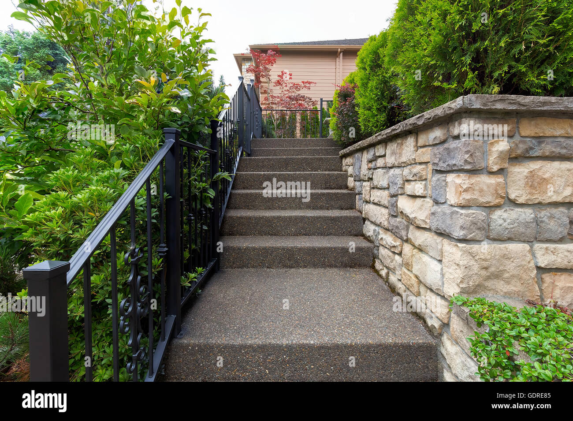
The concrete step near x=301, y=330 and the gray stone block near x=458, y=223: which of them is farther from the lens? Seen from the camera, of the concrete step near x=301, y=330 and the gray stone block near x=458, y=223 the further one is the concrete step.
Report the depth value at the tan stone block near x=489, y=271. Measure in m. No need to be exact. The tan stone block near x=489, y=271 appears at a camera distance of 1.33 metres.
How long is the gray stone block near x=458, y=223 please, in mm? The longest measurement of the gray stone block near x=458, y=223 is around 240 millimetres.
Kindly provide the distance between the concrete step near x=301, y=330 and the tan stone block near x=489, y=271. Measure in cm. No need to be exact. From the concrete step near x=301, y=330 to the tan stone block near x=489, y=271 it is 88 centimetres.
